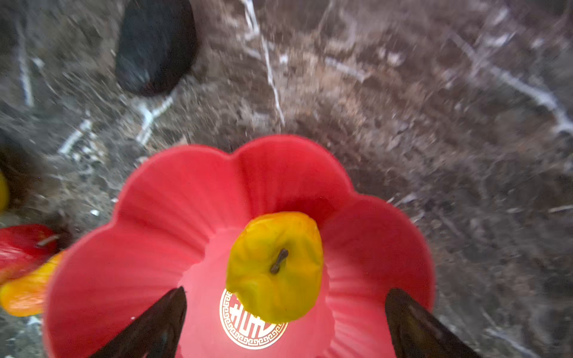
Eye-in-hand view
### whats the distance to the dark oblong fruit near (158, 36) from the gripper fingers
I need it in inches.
8.0 inches

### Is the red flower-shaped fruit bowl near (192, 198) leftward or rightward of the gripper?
Left

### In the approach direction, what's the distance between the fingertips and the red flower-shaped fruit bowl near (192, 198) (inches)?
2.9 inches

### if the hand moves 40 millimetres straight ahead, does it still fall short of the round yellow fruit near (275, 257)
No

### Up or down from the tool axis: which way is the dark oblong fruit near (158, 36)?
Up

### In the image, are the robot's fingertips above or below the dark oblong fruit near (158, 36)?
Below

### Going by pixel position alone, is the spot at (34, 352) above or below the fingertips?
Below

